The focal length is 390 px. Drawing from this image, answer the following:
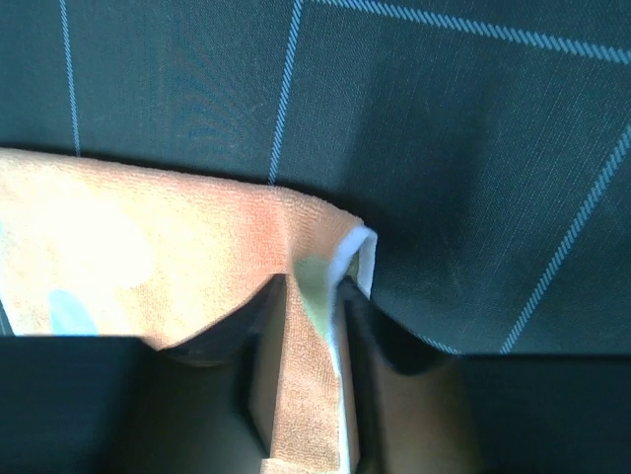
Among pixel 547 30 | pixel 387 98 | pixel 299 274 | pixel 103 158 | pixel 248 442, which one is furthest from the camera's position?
pixel 103 158

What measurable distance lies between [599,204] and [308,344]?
11.8 centimetres

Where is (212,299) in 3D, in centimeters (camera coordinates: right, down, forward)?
(-4.9, 3.0, 18.2)

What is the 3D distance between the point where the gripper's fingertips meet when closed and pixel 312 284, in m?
0.002

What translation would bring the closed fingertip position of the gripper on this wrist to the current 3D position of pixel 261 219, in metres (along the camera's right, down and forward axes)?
(-0.019, -0.025, 0.006)

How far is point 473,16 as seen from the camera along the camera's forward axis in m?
0.108

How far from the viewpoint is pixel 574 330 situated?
0.426 ft

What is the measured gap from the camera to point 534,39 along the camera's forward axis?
0.105m

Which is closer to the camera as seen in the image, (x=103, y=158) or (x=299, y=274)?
(x=299, y=274)

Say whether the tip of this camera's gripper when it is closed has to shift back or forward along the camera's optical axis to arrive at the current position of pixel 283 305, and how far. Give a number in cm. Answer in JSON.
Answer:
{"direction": "back", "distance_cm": 2.1}

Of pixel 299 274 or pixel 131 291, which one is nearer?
pixel 299 274

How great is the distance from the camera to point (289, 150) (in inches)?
5.78

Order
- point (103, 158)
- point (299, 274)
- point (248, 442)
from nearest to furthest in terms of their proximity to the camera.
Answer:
point (248, 442), point (299, 274), point (103, 158)

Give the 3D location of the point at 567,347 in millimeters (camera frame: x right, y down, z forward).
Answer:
(87, 38, 133)

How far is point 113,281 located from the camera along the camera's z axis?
0.206m

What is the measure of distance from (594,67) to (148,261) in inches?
7.41

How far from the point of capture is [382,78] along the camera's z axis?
12.4 cm

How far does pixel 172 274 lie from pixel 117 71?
0.093 metres

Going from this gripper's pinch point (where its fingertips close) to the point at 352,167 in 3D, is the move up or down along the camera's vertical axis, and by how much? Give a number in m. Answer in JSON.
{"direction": "up", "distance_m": 0.043}

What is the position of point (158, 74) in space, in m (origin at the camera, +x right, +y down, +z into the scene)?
(-0.065, -0.066, 0.157)

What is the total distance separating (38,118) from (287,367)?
17.7 cm

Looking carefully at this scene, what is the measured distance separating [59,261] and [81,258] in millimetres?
20

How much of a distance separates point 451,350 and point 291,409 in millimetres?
86

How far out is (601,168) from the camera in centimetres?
11.0

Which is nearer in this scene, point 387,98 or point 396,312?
point 387,98

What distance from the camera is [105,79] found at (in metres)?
0.169

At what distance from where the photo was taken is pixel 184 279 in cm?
18.4
